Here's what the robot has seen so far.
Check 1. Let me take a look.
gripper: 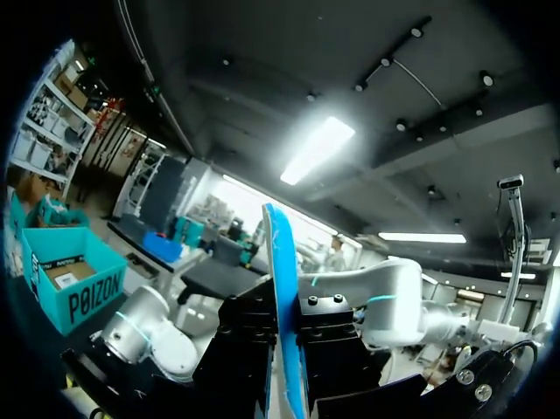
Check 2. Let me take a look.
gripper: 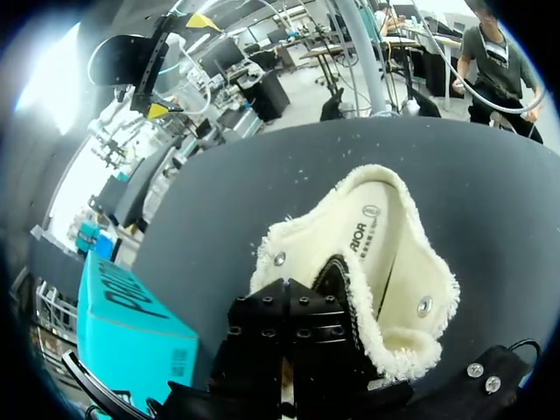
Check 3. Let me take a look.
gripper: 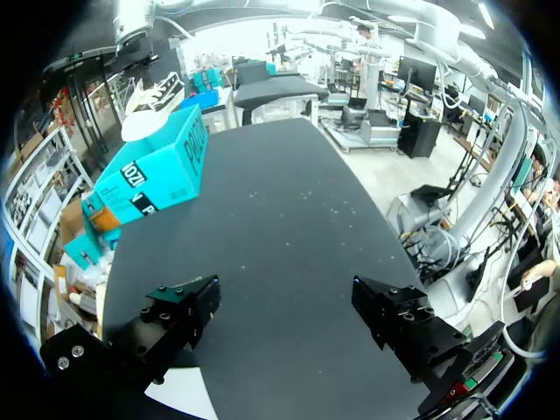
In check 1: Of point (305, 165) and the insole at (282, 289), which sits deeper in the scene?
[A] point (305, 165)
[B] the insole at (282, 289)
[A] point (305, 165)

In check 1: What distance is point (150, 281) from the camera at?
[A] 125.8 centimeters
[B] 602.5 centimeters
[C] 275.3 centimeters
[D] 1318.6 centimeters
[A] 125.8 centimeters

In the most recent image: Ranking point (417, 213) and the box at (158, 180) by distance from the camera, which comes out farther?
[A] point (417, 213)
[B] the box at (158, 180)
[A] point (417, 213)

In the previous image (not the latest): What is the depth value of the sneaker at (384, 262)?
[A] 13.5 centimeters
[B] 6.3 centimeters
[A] 13.5 centimeters

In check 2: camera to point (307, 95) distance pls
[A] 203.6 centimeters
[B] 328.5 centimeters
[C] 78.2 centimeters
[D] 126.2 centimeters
[A] 203.6 centimeters

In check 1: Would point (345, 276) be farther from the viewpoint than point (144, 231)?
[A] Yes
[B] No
[B] No

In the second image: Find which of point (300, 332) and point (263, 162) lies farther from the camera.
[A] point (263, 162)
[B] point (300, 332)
[A] point (263, 162)

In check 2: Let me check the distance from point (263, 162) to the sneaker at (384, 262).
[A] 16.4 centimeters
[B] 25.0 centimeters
[B] 25.0 centimeters

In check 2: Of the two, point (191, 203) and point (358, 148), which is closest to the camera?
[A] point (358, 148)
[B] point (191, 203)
[A] point (358, 148)

